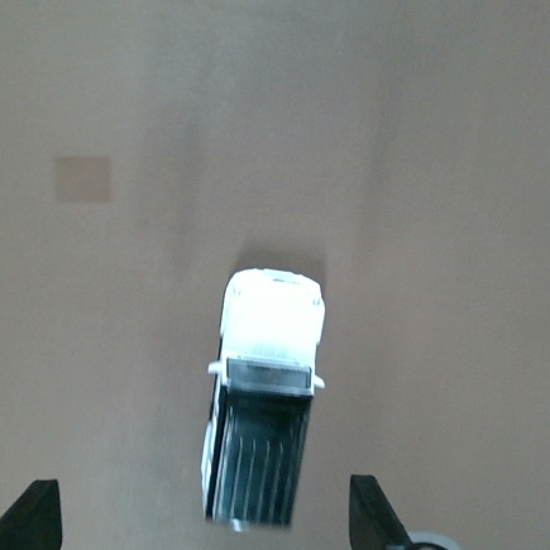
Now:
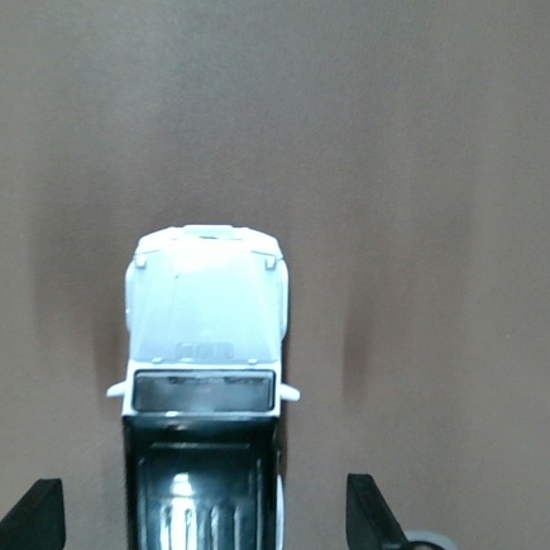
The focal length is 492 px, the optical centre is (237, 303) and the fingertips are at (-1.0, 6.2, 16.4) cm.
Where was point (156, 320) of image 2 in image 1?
[242, 327]
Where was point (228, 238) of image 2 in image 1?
[291, 281]
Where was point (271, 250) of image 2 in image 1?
[317, 292]
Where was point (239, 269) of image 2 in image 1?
[296, 301]
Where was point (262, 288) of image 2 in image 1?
[309, 315]
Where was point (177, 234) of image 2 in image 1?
[259, 274]
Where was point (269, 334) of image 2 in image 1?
[310, 344]
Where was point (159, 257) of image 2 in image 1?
[251, 291]
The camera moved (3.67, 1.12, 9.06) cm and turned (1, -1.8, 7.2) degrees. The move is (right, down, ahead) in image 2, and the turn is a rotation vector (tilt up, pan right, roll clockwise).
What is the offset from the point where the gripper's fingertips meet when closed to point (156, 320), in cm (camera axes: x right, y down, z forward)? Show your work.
Same point in image 1: (242, 327)
Lens distortion: small
Corrected for the turn = (242, 327) rotated by (-1, 1.8, -7.2) degrees = (261, 334)
Disparity in x = 261 − 156 = 105 px
Pixels from centre = 261 − 237 = 24 px
Depth = (focal length × move right − pixels from centre × move ahead) ÷ disparity = (492 × 3.67 − 24 × 9.06) ÷ 105 = (1805.64 − 217.44) ÷ 105 = 1588.2 ÷ 105 = 15.1 cm
Right of the camera = (x − centre x) × depth ÷ focal length = (156 − 237) × 15.1 ÷ 492 = -2.5 cm
Down from the camera = (y − centre y) × depth ÷ focal length = (320 − 303) × 15.1 ÷ 492 = 0.5 cm
Offset = (right, down, depth) − fingertips = (-2.5, 0.5, 15.1) − (-1.0, 6.2, 16.4) = (-1.5, -5.7, -1.3) cm
Between the fingers? no
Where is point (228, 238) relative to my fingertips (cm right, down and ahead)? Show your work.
Same point in image 1: (291, 281)
Lens distortion: small
Corrected for the turn = (291, 281) rotated by (-1, 1.8, -7.2) degrees = (304, 282)
Disparity in x = 304 − 228 = 76 px
Pixels from centre = 304 − 237 = 67 px
Depth = (focal length × move right − pixels from centre × move ahead) ÷ disparity = (492 × 3.67 − 67 × 9.06) ÷ 76 = (1805.64 − 607.02) ÷ 76 = 1198.62 ÷ 76 = 15.8 cm
Right of the camera = (x − centre x) × depth ÷ focal length = (228 − 237) × 15.8 ÷ 492 = -0.3 cm
Down from the camera = (y − centre y) × depth ÷ focal length = (238 − 303) × 15.8 ÷ 492 = -2.1 cm
Offset = (right, down, depth) − fingertips = (-0.3, -2.1, 15.8) − (-1.0, 6.2, 16.4) = (0.7, -8.3, -0.6) cm
Between the fingers? no
